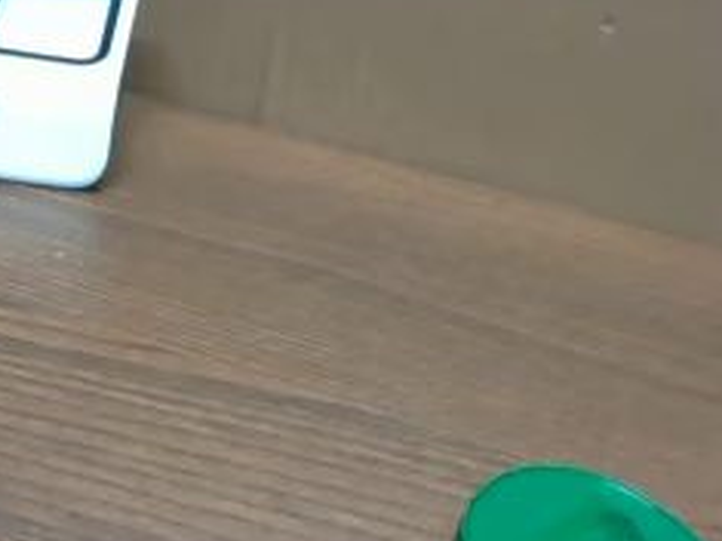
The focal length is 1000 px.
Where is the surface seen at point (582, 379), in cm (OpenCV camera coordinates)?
(9.9, 4.8, 47.2)

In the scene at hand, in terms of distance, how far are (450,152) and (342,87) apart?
79 mm

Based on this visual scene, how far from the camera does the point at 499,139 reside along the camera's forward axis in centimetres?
61.7

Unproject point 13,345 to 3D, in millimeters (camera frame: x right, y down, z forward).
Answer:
(-143, 31, 404)

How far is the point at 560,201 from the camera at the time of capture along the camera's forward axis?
628 millimetres

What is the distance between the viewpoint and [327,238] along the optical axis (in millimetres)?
537

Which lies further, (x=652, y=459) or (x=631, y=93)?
(x=631, y=93)

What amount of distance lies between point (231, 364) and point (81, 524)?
0.358ft

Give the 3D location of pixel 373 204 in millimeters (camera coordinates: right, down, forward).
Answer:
(6, -39, 584)

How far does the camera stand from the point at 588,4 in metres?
0.569

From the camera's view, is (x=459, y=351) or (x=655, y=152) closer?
(x=459, y=351)

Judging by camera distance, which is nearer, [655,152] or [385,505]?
[385,505]

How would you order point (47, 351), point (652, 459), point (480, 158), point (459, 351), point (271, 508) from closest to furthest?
point (271, 508) → point (47, 351) → point (652, 459) → point (459, 351) → point (480, 158)

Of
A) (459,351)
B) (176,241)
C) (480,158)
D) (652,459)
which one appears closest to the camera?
(652,459)

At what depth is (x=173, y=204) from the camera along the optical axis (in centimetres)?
53.5

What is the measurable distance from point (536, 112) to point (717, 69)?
0.103 meters

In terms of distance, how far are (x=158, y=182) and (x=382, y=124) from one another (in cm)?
15.5

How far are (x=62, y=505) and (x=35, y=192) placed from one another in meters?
0.224

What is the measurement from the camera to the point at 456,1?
58.5 cm

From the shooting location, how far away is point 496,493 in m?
0.259

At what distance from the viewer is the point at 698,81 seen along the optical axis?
0.576 metres

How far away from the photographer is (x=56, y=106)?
0.497m

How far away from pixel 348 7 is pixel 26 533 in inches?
15.04
